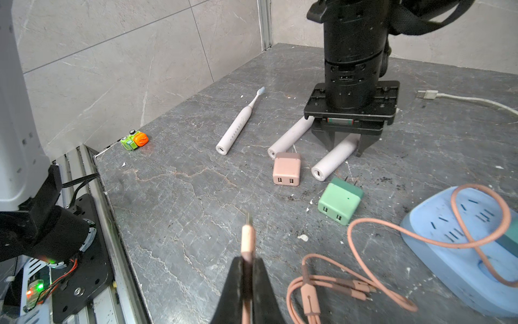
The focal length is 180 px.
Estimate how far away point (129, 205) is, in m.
0.324
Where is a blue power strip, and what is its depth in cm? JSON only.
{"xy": [457, 267], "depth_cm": 16.5}
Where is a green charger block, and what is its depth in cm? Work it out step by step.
Pixel: (340, 198)
Endpoints: (330, 217), (349, 183)
Size in pixels = √((349 - 330)² + (217 - 183)²) = 39 px
Actual size ≈ 4.8 cm
Distance = focal length · actual size / size in pixels = 180 · 4.8 / 39 = 22.2 cm
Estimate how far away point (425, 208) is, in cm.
20.1
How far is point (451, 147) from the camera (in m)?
0.275
